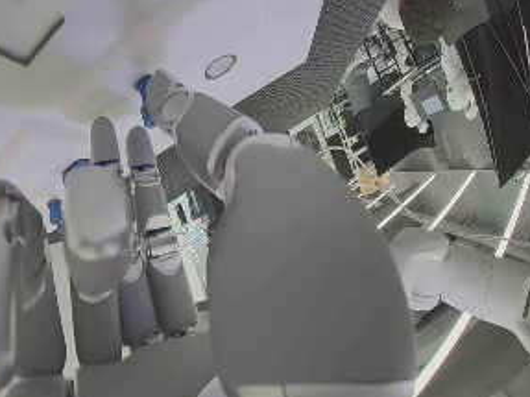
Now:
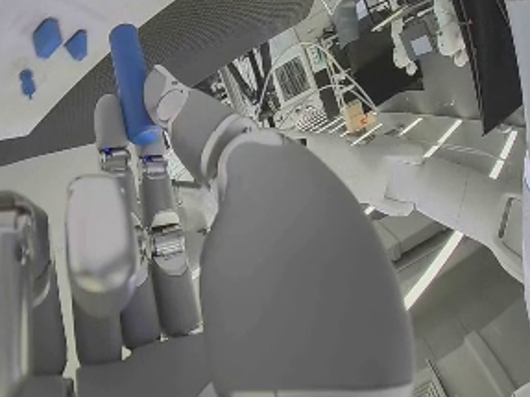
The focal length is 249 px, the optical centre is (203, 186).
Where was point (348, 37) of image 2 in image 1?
[360, 105]
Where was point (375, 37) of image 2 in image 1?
[386, 101]
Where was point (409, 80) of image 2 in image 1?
[420, 138]
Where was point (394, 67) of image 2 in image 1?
[405, 127]
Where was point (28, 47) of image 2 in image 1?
[56, 181]
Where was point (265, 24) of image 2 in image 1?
[287, 120]
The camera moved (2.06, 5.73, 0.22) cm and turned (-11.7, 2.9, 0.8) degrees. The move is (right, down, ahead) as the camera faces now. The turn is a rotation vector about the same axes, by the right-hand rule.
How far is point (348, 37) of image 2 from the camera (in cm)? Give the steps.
Same point in image 1: (360, 105)
Lens distortion: too large to triangulate
Depth by eye ≈ 156.0 cm
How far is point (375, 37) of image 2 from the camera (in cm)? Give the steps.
Same point in image 1: (386, 101)
Lens distortion: too large to triangulate
Depth by eye ≈ 214.4 cm
